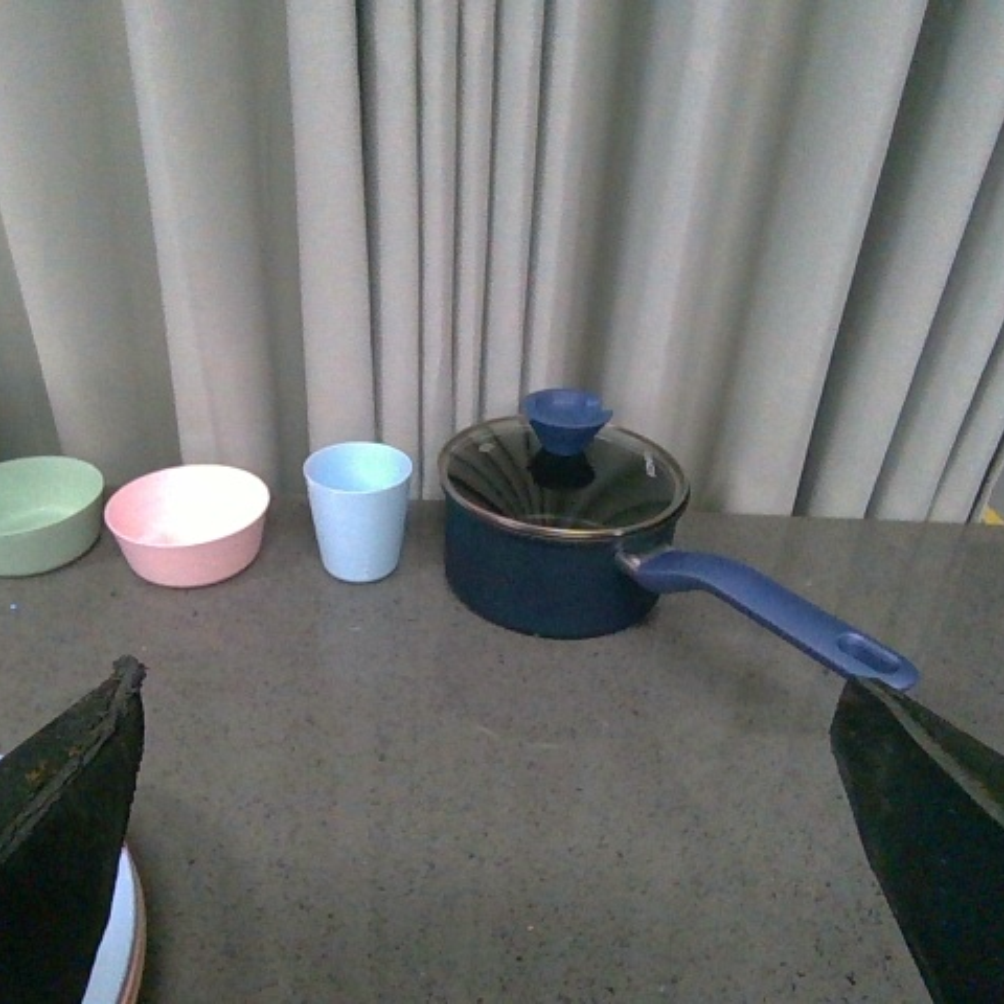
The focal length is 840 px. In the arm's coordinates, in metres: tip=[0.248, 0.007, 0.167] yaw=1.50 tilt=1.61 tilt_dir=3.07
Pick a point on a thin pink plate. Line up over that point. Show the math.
Thin pink plate: at (130, 946)
Where the gripper would land: below the image
Offset right in the image ≈ -0.125 m
Offset up in the image ≈ 0.128 m
Image right, in the arm's axes = (cos(yaw), sin(yaw)) = (cos(1.50), sin(1.50)) = (0.071, 0.997)
Image up, in the arm's axes = (-sin(yaw), cos(yaw)) = (-0.997, 0.071)
Move = offset right * image right + offset up * image up = -0.125 * (0.071, 0.997) + 0.128 * (-0.997, 0.071) = (-0.136, -0.116) m
New position = tip + move = (0.248, 0.007) + (-0.136, -0.116) = (0.112, -0.109) m
Length of the move = sqrt((-0.136)^2 + (-0.116)^2) = 0.179 m
Lined up before the move (within 0.02 m)? 0.179 >= 0.02, so no
